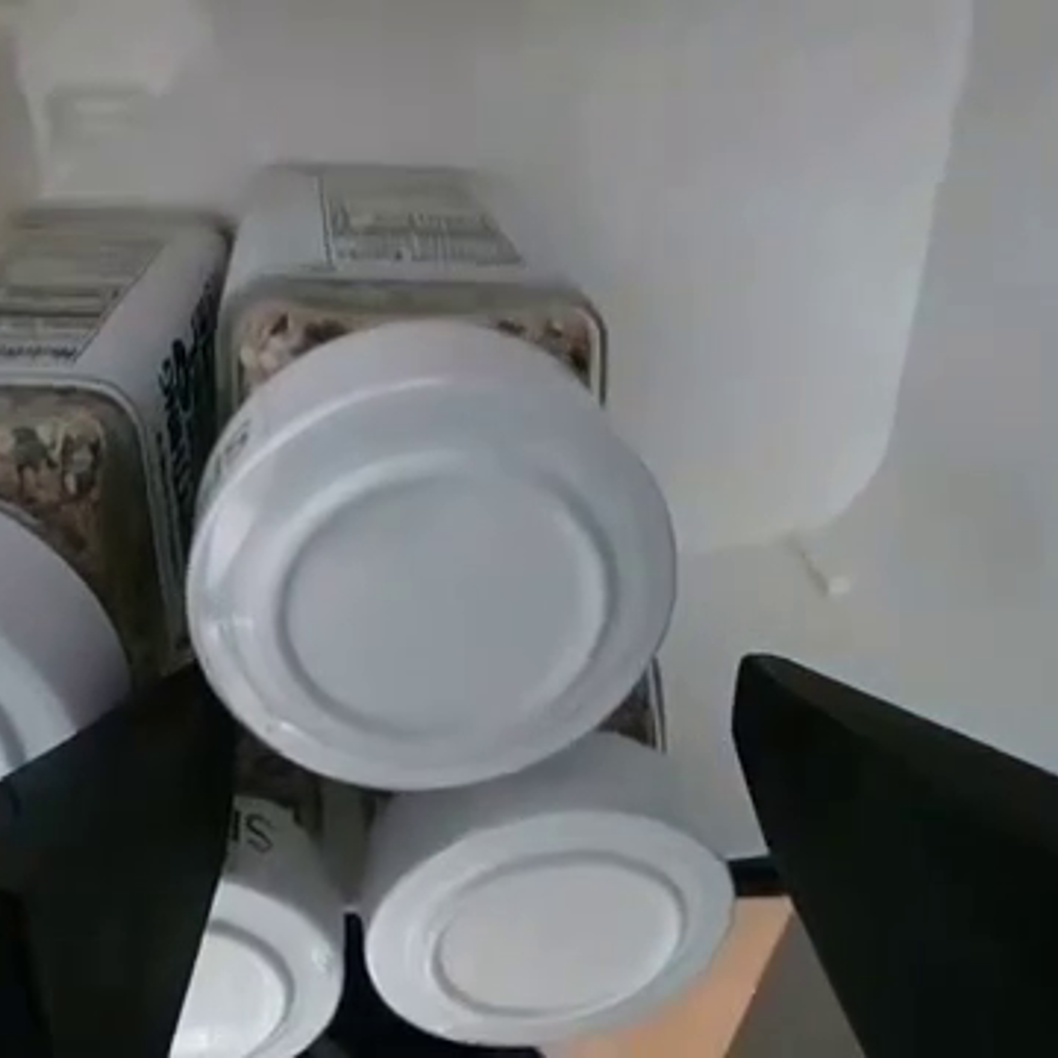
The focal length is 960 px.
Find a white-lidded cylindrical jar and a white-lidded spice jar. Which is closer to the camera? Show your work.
White-lidded cylindrical jar: pixel (548, 891), depth: about 10.7 cm
White-lidded spice jar: pixel (430, 577), depth: about 8.4 cm
Comparison: 8.4 < 10.7
Closer: white-lidded spice jar
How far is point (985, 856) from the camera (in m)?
0.066
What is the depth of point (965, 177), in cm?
17.6
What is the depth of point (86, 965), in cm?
6.9
